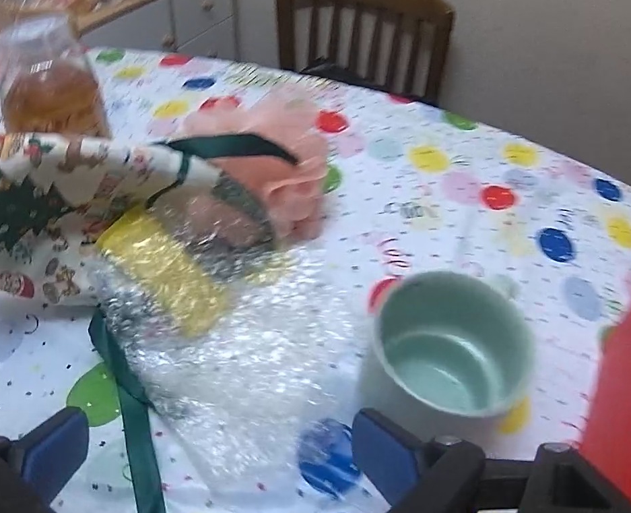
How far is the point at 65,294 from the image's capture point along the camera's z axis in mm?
298

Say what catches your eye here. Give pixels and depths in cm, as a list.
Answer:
- green ribbon (140, 432): 25.8 cm
- pale green mug (448, 351): 28.9 cm
- mitt (51, 196): 27.0 cm

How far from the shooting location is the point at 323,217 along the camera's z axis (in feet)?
1.357

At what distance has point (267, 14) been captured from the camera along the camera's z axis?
1.229m

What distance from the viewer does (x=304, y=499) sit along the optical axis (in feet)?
0.792

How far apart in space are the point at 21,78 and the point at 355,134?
0.345 meters

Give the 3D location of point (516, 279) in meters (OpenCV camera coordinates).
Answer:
(0.162, 0.015, 0.381)

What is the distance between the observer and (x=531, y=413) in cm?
29.2

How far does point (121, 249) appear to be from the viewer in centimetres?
30.4

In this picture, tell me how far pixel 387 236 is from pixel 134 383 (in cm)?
22.7

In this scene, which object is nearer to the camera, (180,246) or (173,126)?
(180,246)

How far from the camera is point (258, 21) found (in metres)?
1.251

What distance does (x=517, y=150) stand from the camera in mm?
528

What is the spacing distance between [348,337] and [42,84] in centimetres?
24.7

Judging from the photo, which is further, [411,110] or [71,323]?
[411,110]

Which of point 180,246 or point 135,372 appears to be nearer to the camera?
point 135,372

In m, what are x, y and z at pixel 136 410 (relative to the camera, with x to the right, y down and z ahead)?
(-0.103, 0.090, 0.269)

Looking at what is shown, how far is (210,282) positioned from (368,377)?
0.431 ft
